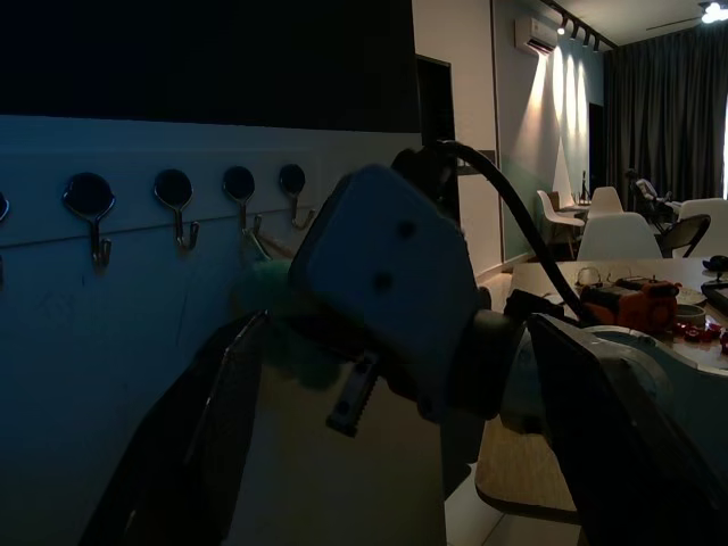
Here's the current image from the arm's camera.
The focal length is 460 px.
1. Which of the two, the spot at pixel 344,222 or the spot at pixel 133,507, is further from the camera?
the spot at pixel 344,222
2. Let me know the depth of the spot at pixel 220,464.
around 7.8 cm
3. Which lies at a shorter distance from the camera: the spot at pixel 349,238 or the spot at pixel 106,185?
the spot at pixel 349,238
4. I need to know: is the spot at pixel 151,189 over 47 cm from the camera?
no
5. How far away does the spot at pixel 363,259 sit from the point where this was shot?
around 14.6 cm
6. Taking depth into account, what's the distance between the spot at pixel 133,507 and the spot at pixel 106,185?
around 18.2 cm
